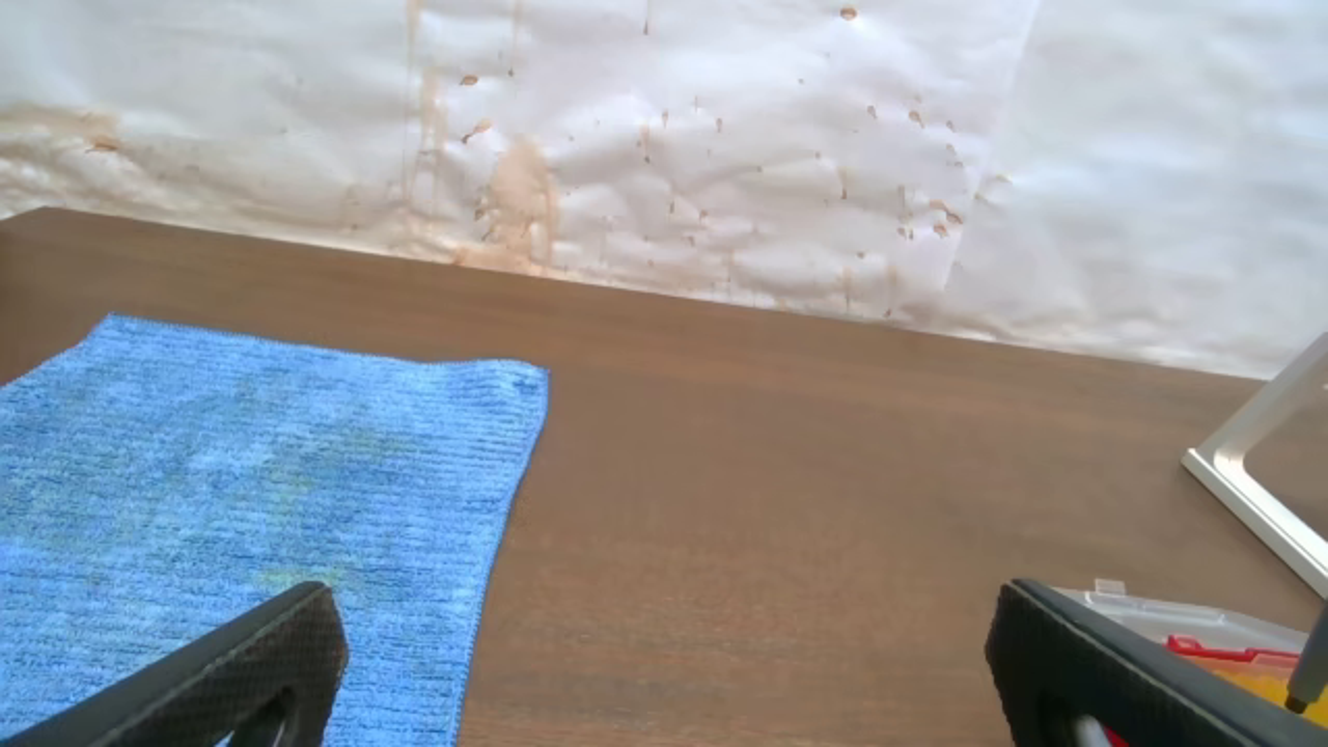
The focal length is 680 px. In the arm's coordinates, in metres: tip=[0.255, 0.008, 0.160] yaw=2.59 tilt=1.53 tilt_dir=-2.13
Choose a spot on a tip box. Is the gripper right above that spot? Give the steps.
Tip box: pixel (1192, 635)
Where the gripper would land: below the picture
Error right in the picture: about 0.286 m
Error up in the picture: about 0.177 m
Picture right, in the arm's axes = (cos(yaw), sin(yaw)) = (cos(2.59), sin(2.59)) = (-0.852, 0.524)
Picture up, in the arm's axes = (-sin(yaw), cos(yaw)) = (-0.524, -0.852)
Move = error right * picture right + error up * picture up = 0.286 * (-0.852, 0.524) + 0.177 * (-0.524, -0.852) = (-0.336, -0.001) m
New position = tip + move = (0.255, 0.008) + (-0.336, -0.001) = (-0.081, 0.007) m
Distance to move = sqrt((-0.336)^2 + (-0.001)^2) = 0.336 m
Lined up (within 0.02 m)? 0.336 >= 0.02, so no
